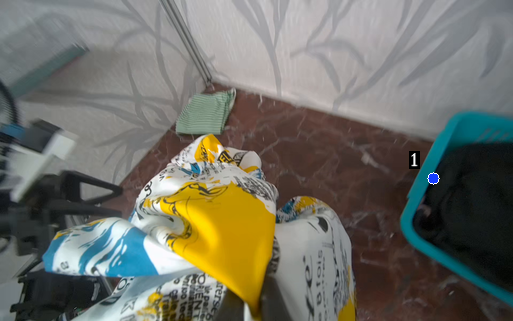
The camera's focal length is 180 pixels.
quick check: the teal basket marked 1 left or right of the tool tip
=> Right
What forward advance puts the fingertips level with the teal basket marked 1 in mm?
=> ~190 mm
